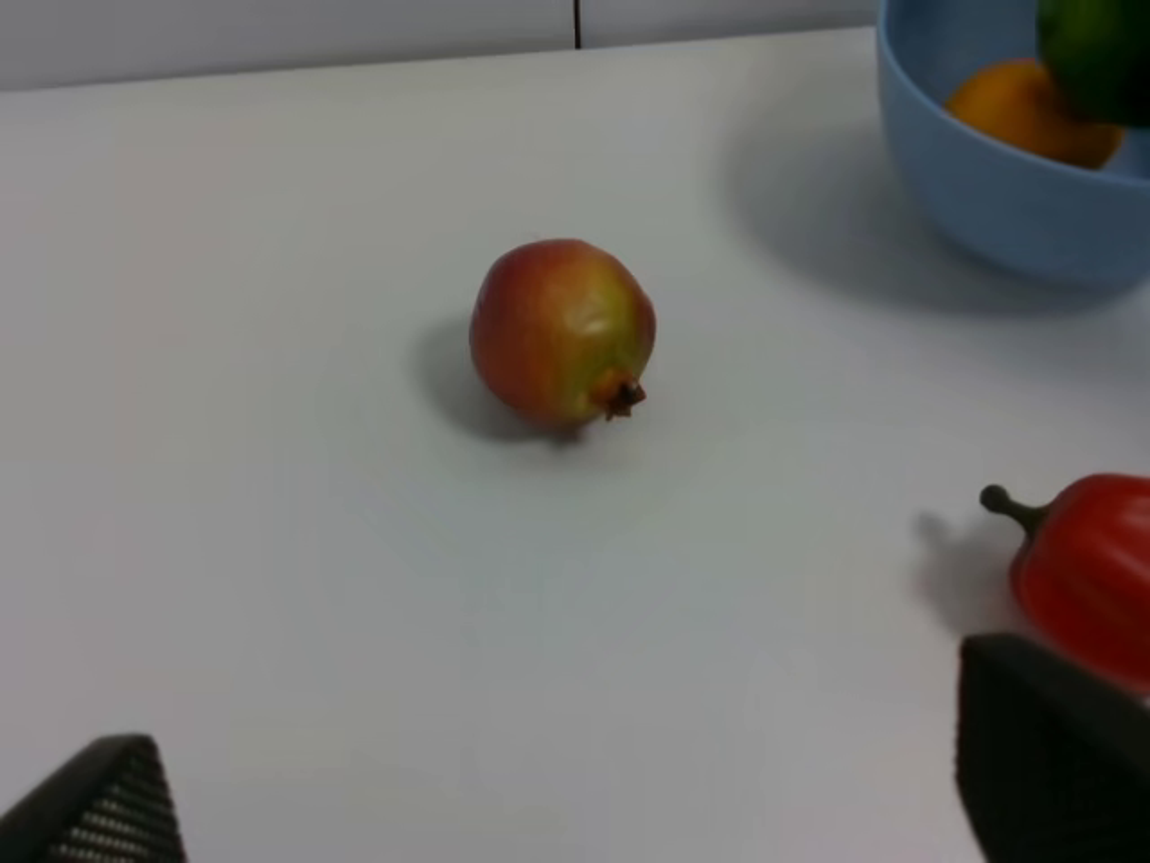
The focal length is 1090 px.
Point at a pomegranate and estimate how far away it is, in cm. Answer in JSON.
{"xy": [561, 319], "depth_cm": 36.0}
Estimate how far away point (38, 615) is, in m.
0.368
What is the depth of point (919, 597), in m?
0.369
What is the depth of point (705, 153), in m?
0.540
